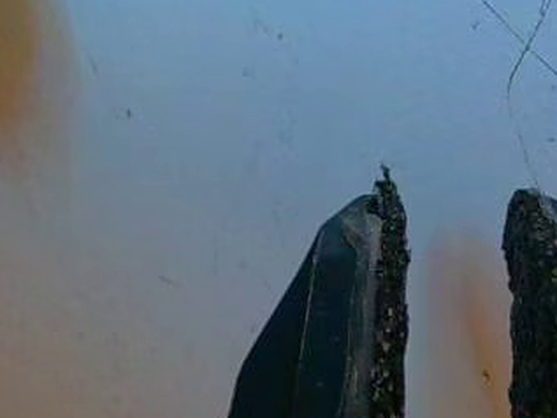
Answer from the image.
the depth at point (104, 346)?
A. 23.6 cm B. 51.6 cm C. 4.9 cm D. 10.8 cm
A
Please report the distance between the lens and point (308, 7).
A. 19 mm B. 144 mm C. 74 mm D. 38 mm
B
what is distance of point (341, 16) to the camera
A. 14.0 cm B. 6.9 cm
A
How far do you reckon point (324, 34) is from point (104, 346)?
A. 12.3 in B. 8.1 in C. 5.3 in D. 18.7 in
C
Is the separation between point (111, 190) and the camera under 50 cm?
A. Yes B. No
A
